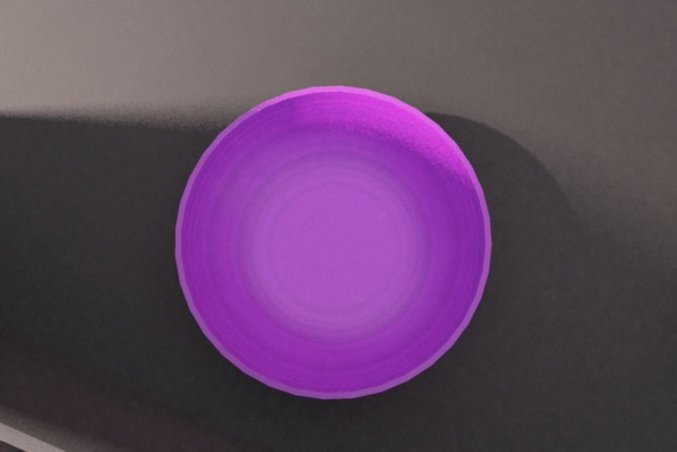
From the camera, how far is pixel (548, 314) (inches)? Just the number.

16.0

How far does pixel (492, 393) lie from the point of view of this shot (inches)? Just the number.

15.7

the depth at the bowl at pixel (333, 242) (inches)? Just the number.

16.1

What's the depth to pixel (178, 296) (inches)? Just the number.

16.1

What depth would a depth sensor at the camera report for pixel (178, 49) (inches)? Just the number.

17.1

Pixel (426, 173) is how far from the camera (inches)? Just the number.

15.8

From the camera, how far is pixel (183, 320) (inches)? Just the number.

16.0

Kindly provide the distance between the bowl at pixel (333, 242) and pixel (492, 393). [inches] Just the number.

4.7

